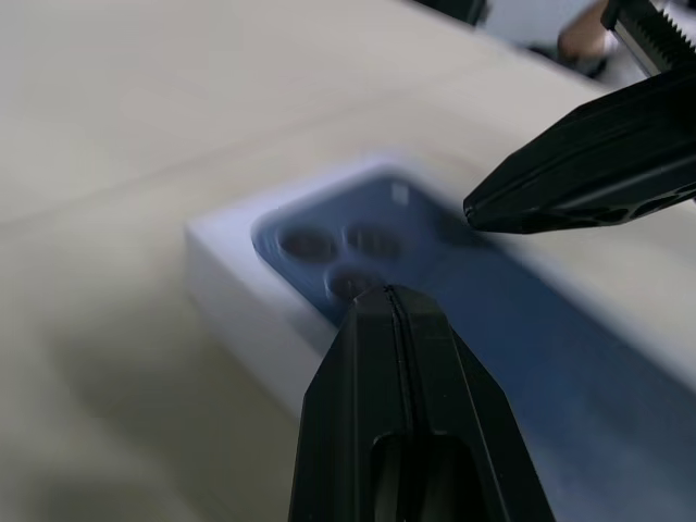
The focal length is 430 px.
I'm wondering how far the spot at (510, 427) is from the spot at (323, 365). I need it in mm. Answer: Approximately 30 mm.
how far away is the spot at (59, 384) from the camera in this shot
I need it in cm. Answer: 11.9 cm, roughly.
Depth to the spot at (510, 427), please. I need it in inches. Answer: Close to 2.4 in.
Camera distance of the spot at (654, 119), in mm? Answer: 107 mm.
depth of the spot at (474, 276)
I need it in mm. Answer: Depth: 124 mm.
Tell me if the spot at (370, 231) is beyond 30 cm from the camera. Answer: Nope
